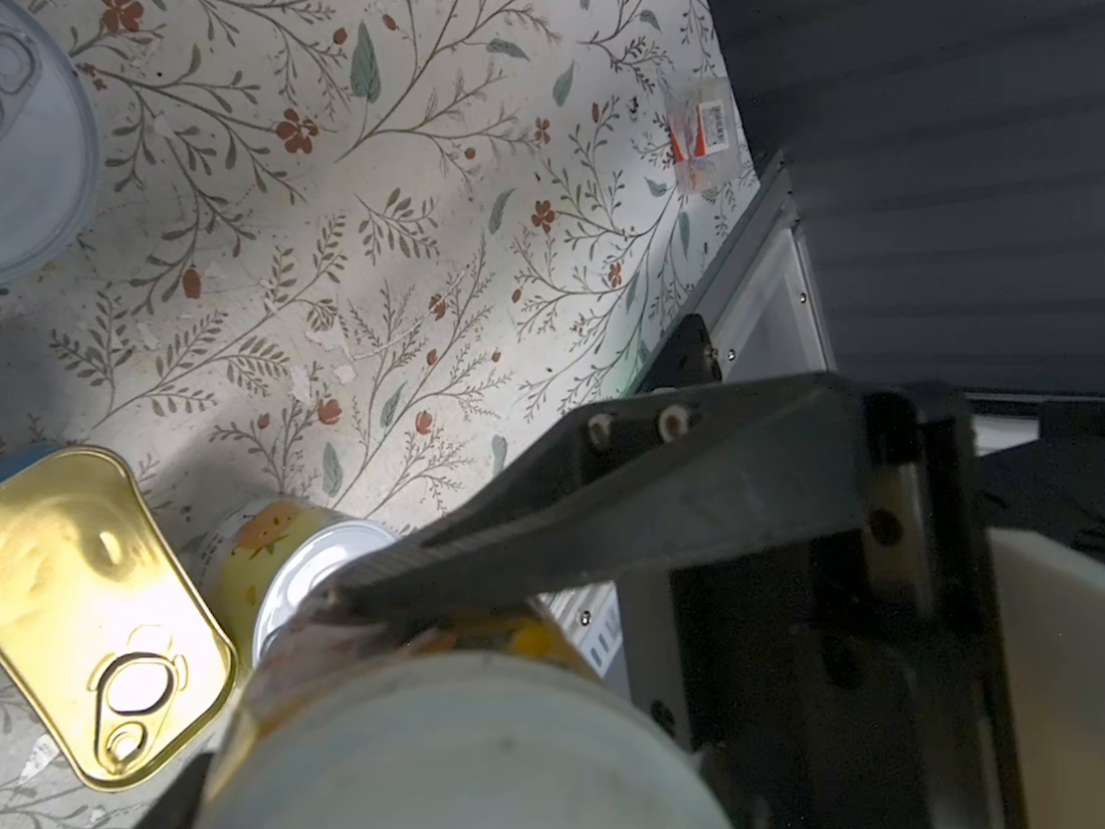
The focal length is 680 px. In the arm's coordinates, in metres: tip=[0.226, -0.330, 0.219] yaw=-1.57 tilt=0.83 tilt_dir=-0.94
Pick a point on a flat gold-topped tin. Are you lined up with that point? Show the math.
Flat gold-topped tin: pixel (87, 612)
Where the gripper would land, going straight down: (451, 793)
Gap right in the picture ≈ -0.008 m
Gap up in the picture ≈ -0.010 m (as if seen from straight overhead; perspective puts the point's pixel above the landing spot)
Picture right, in the arm's axes = (cos(yaw), sin(yaw)) = (cos(-1.57), sin(-1.57)) = (0.001, -1.000)
Picture up, in the arm's axes = (-sin(yaw), cos(yaw)) = (1.000, 0.001)
Move = gap right · picture right + gap up · picture up = -0.008 · (0.001, -1.000) + (-0.010) · (1.000, 0.001) = (-0.010, 0.008) m
Goal = tip + move = (0.226, -0.330) + (-0.010, 0.008) = (0.216, -0.322) m
Length of the move = √((-0.010)² + 0.008²) = 0.013 m
Lined up (within 0.02 m)? 0.013 < 0.02, so yes
